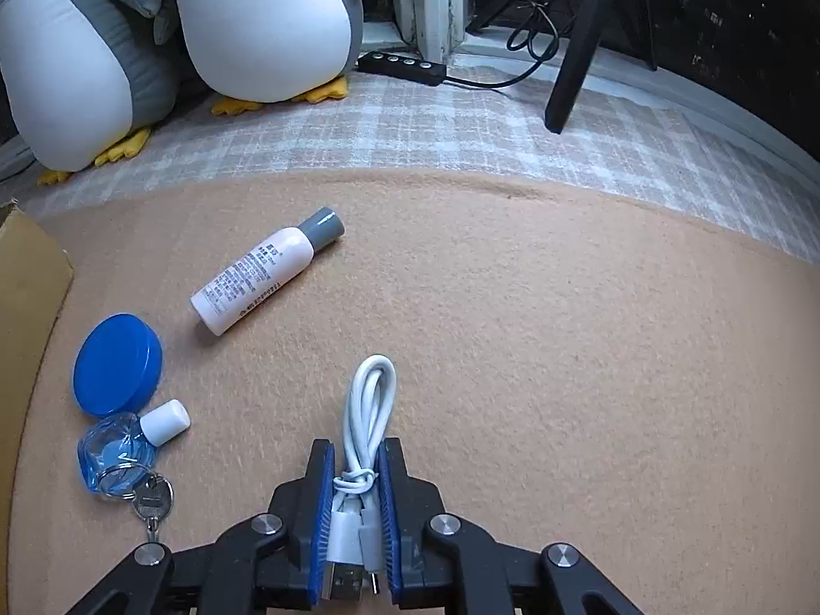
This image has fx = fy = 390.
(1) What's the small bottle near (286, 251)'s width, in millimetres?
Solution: 19 millimetres.
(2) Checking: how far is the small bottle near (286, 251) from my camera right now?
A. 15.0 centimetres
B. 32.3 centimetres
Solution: A.
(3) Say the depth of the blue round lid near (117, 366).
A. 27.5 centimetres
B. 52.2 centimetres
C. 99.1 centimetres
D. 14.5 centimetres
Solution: D.
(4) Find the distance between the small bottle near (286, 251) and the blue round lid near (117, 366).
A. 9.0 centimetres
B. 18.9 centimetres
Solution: A.
